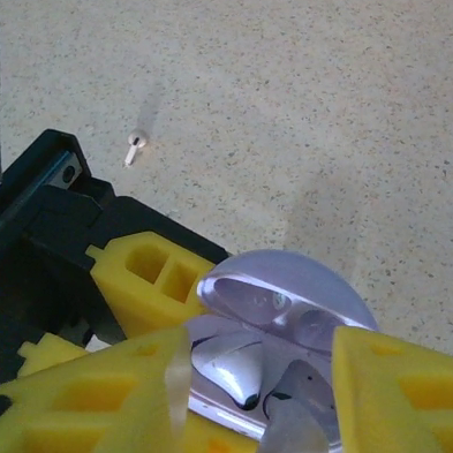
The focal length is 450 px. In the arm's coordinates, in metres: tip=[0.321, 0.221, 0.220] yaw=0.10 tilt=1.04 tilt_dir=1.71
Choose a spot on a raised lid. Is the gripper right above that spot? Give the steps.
Raised lid: at (281, 299)
Where the gripper would land: (264, 360)
Offset right in the picture ≈ 0.004 m
Offset up in the picture ≈ 0.013 m
Picture right, in the arm's axes = (cos(yaw), sin(yaw)) = (cos(0.10), sin(0.10)) = (0.995, 0.100)
Picture up, in the arm's axes = (-sin(yaw), cos(yaw)) = (-0.100, 0.995)
Move = offset right · picture right + offset up · picture up = 0.004 · (0.995, 0.100) + 0.013 · (-0.100, 0.995) = (0.003, 0.013) m
New position = tip + move = (0.321, 0.221) + (0.003, 0.013) = (0.324, 0.234) m
Distance to move = √(0.003² + 0.013²) = 0.013 m
Lined up (within 0.02 m)? 0.013 < 0.02, so yes
